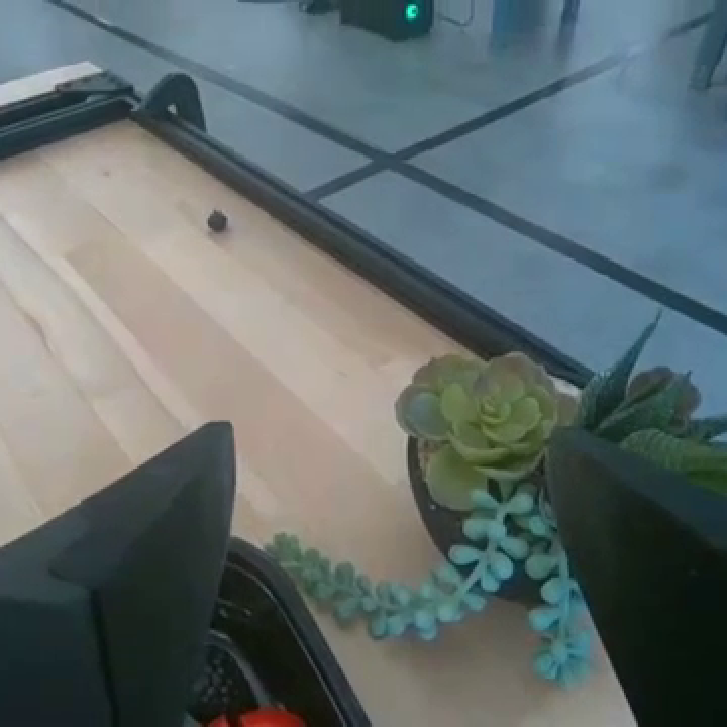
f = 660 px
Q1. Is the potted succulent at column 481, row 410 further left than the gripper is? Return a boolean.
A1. False

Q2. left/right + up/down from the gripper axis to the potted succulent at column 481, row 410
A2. 0.047 m right; 0.050 m down

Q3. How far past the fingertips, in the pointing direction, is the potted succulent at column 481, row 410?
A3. Around 0.133 m

